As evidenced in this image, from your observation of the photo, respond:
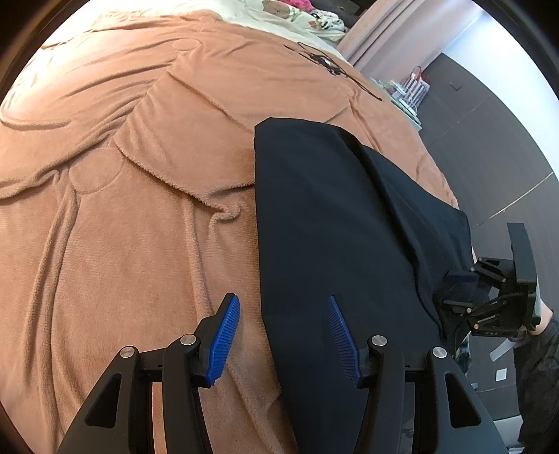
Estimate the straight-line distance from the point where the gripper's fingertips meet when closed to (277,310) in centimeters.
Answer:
0.8

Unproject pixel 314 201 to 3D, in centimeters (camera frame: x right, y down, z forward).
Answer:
(2.6, -3.2, 16.4)

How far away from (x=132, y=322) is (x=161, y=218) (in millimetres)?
68

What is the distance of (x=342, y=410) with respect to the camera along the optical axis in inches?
4.16

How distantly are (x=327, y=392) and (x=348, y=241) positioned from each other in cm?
11.4

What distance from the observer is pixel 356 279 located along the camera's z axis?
0.16 metres

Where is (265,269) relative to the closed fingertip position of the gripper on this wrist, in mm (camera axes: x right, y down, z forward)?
(-10, -17, 3)

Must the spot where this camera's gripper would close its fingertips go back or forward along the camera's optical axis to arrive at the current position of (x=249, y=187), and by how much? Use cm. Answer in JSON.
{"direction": "forward", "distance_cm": 3.7}

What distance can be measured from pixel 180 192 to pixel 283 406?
158 mm

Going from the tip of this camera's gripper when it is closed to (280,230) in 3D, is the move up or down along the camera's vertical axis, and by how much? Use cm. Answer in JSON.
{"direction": "up", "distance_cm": 4.3}

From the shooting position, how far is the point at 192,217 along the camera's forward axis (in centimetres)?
13.2

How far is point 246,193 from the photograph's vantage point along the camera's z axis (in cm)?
16.3

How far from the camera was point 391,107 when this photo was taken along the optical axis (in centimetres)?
51.1

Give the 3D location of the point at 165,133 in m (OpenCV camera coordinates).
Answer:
(-0.102, -0.096, 0.153)

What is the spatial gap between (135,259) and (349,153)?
0.22m

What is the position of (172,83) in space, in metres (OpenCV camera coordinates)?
(-0.135, -0.197, 0.186)

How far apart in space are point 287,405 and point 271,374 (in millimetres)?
23

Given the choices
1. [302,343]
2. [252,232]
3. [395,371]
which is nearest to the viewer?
[395,371]

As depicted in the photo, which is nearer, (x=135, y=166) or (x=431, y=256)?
(x=135, y=166)

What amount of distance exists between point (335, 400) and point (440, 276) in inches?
7.92

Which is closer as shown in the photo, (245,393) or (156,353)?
(156,353)

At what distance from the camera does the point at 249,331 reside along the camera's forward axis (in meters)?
0.12

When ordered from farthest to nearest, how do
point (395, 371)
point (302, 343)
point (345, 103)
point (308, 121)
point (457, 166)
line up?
1. point (457, 166)
2. point (345, 103)
3. point (308, 121)
4. point (302, 343)
5. point (395, 371)

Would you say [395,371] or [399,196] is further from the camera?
[399,196]

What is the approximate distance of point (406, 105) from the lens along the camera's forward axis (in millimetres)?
1094

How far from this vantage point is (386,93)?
1040 millimetres

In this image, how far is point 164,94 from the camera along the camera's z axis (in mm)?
173
